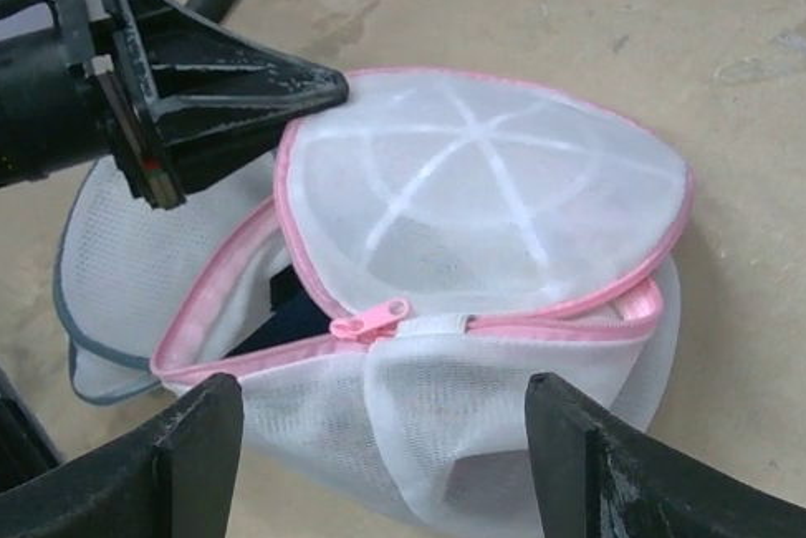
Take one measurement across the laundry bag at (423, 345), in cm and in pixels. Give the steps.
Actual size ≈ 17.5 cm
Edge pixels: (340, 490), (567, 96)
Size in pixels = sqrt((567 - 340)^2 + (490 - 96)^2) = 455 px
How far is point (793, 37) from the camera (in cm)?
31.4
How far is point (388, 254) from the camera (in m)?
0.243
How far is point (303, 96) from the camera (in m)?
0.293
